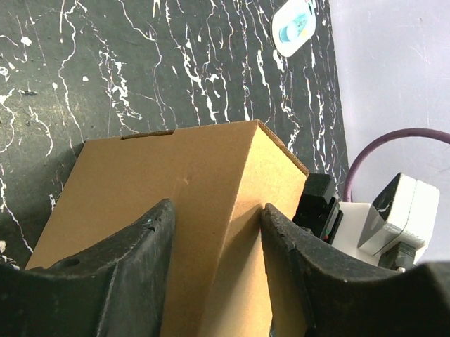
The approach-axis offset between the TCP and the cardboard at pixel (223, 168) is 0.008 meters.
